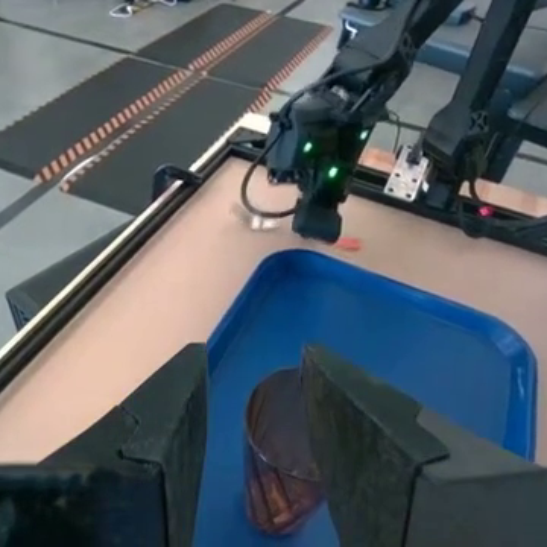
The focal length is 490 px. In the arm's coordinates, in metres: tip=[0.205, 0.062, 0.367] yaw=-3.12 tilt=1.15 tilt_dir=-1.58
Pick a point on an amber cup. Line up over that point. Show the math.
Amber cup: pixel (283, 496)
Where the gripper would land: below the image
Gap right in the image ≈ 0.059 m
Gap up in the image ≈ 0.085 m
Image right, in the arm's axes = (cos(yaw), sin(yaw)) = (cos(-3.12), sin(-3.12)) = (-1.000, -0.022)
Image up, in the arm's axes = (-sin(yaw), cos(yaw)) = (0.022, -1.000)
Move = gap right × image right + gap up × image up = 0.059 × (-1.000, -0.022) + 0.085 × (0.022, -1.000) = (-0.057, -0.086) m
Target = tip + move = (0.205, 0.062) + (-0.057, -0.086) = (0.148, -0.024) m
Distance to move = √((-0.057)² + (-0.086)²) = 0.103 m
Lined up before moving (within 0.02 m)? 0.103 ≥ 0.02, so no
